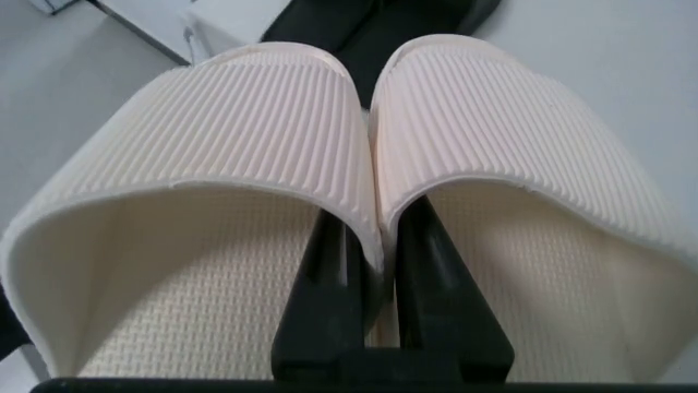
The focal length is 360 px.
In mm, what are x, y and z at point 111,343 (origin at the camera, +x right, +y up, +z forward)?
(-75, -48, 113)

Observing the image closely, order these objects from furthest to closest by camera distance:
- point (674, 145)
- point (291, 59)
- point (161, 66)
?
point (161, 66)
point (674, 145)
point (291, 59)

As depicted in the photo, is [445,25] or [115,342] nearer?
[115,342]

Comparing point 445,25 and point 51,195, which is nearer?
point 51,195

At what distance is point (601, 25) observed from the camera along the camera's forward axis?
0.356 meters

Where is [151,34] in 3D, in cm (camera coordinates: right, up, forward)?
(-86.1, 70.9, 156.2)

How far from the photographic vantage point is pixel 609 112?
300 mm

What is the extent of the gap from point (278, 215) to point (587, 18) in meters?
0.406

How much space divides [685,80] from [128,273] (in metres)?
0.451

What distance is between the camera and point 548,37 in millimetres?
347

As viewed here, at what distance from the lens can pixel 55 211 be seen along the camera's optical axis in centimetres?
9.2

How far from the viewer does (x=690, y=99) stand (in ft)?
1.012

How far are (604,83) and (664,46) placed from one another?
0.298 feet

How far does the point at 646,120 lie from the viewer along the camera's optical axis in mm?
297

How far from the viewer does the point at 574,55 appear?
0.335 meters

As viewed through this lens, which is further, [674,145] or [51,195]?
[674,145]

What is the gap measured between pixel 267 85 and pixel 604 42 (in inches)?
14.53

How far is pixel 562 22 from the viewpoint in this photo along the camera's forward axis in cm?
35.8

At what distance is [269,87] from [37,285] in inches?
3.66

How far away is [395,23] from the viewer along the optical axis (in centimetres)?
32.8

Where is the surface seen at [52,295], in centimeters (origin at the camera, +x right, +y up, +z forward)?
(-8.6, -3.0, 10.4)

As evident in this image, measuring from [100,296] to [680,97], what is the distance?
43.9cm

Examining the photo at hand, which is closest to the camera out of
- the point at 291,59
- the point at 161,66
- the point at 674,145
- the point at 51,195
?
the point at 51,195
